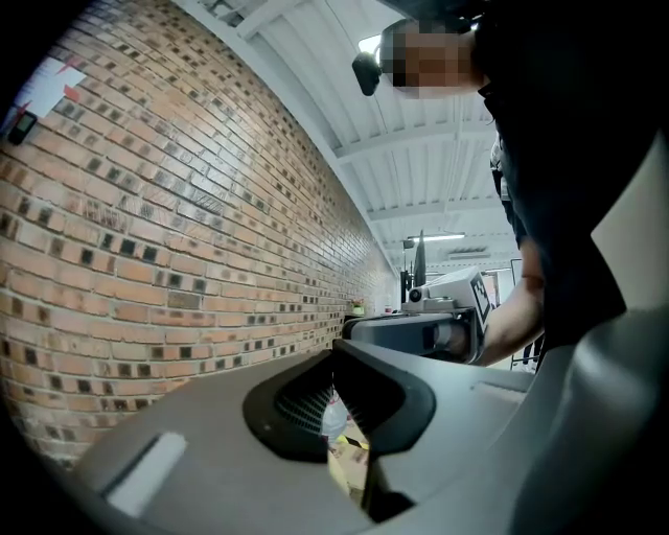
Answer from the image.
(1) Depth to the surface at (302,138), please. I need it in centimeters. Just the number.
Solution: 102.5
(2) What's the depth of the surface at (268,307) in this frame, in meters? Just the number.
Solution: 0.747
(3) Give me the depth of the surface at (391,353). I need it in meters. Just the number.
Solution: 0.085
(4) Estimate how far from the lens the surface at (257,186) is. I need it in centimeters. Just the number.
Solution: 69.9
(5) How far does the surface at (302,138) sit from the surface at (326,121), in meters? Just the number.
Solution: 0.632
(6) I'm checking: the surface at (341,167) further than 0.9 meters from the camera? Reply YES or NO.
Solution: YES.
